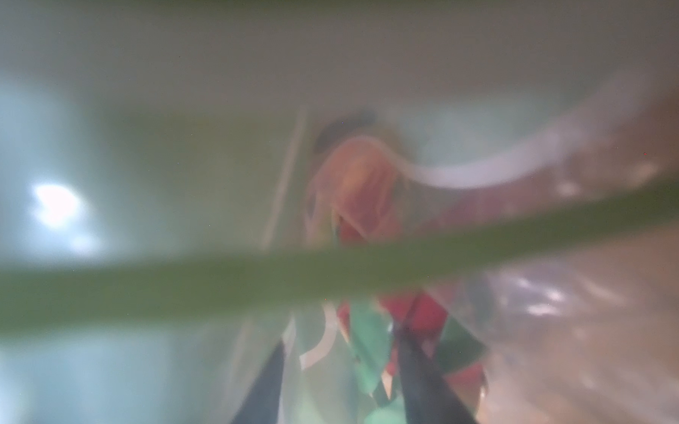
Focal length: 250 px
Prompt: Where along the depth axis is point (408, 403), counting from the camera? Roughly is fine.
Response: Point (408, 403) sits about 0.08 meters away.

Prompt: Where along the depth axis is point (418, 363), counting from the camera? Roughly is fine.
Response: Point (418, 363) sits about 0.08 meters away.

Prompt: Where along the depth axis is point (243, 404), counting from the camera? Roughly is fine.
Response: Point (243, 404) sits about 0.07 meters away.

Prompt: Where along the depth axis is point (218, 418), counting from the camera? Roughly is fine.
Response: Point (218, 418) sits about 0.23 meters away.

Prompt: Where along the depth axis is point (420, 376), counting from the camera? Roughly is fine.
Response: Point (420, 376) sits about 0.07 meters away.

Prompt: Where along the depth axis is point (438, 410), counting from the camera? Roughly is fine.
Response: Point (438, 410) sits about 0.06 meters away.

